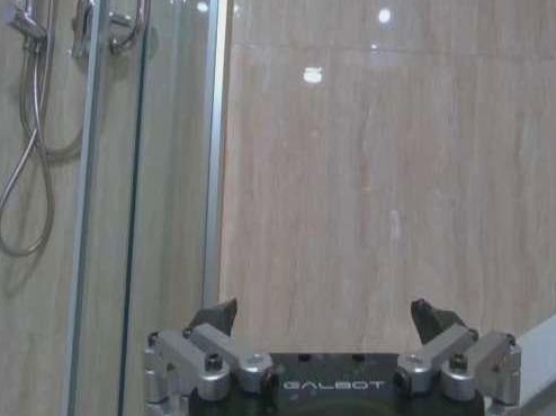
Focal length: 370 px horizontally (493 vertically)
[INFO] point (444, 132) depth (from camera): 90.4 centimetres.
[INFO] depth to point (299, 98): 95.1 centimetres.
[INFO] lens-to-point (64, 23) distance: 100.2 centimetres.
